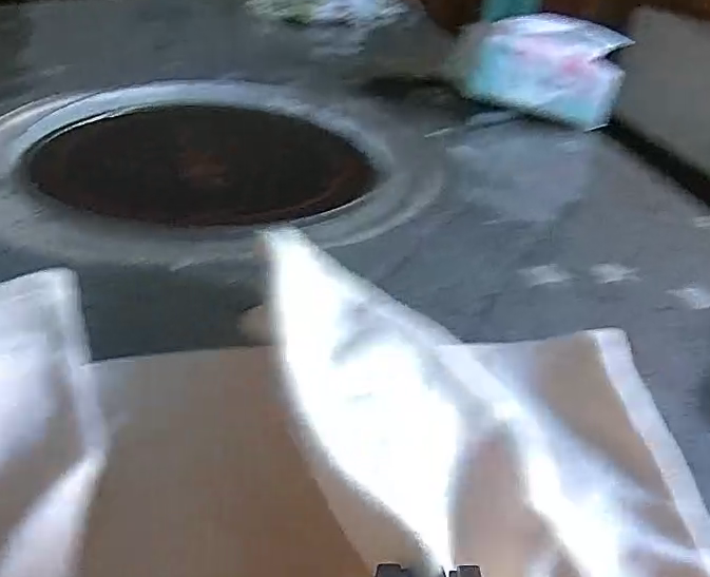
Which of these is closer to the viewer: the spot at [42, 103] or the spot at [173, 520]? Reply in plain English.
Comparing the spot at [42, 103] with the spot at [173, 520], the nearer to the camera is the spot at [173, 520].
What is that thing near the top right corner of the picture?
It looks like a small pale box or packet, perhaps of tissues, with teal and pink patches.
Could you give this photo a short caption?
Pale fabric on a grey tabletop
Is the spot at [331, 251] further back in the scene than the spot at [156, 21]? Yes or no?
No.
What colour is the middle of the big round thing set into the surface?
It is a very dark reddish brown, almost black.
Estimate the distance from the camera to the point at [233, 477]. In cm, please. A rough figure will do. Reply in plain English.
The camera sees the point at [233, 477] at a depth of 24 cm.
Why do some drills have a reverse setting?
It lets them turn the other way, so they can take screws out or back a stuck bit out of a hole.
